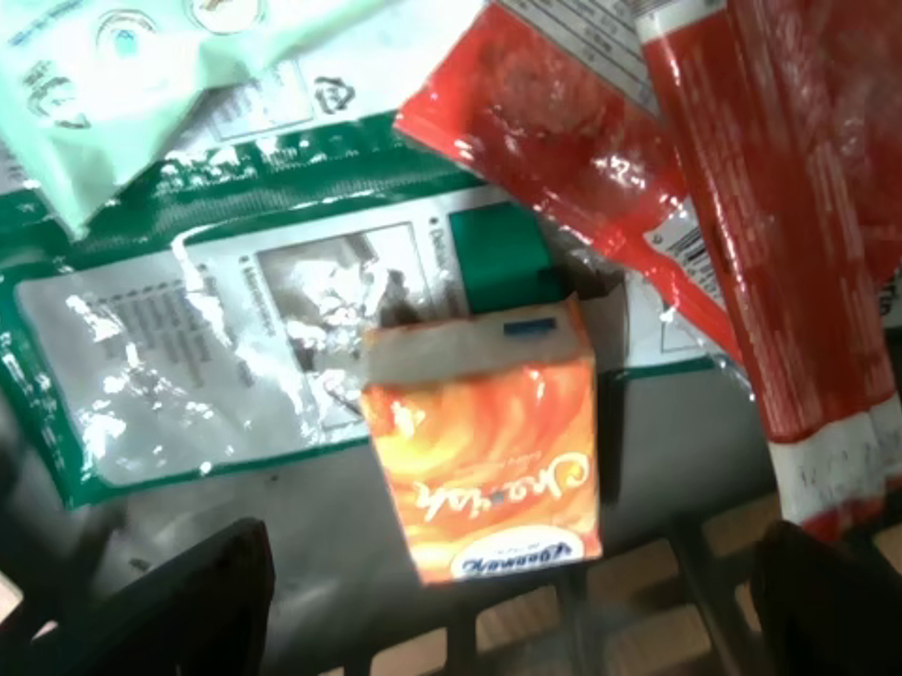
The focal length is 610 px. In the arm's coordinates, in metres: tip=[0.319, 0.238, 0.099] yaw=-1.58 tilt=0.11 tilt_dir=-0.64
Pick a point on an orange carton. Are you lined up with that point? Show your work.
Orange carton: pixel (480, 391)
Going straight down, the gripper lands at: (492, 429)
Error right in the image ≈ -0.002 m
Error up in the image ≈ 0.009 m
Image right, in the arm's axes = (cos(yaw), sin(yaw)) = (cos(-1.58), sin(-1.58)) = (-0.009, -1.000)
Image up, in the arm's axes = (-sin(yaw), cos(yaw)) = (1.000, -0.009)
Move = error right * image right + error up * image up = -0.002 * (-0.009, -1.000) + 0.009 * (1.000, -0.009) = (0.009, 0.002) m
New position = tip + move = (0.319, 0.238) + (0.009, 0.002) = (0.328, 0.240) m
Length of the move = sqrt(0.009^2 + 0.002^2) = 0.009 m
Lined up (within 0.02 m)? 0.009 < 0.02, so yes
